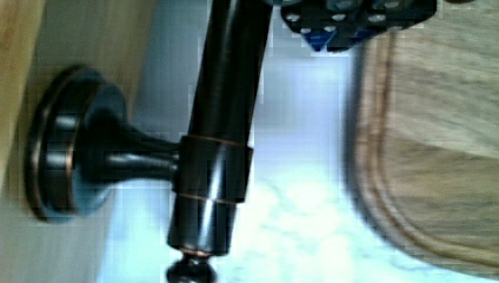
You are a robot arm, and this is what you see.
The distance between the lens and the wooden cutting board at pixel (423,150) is 19.9 cm.
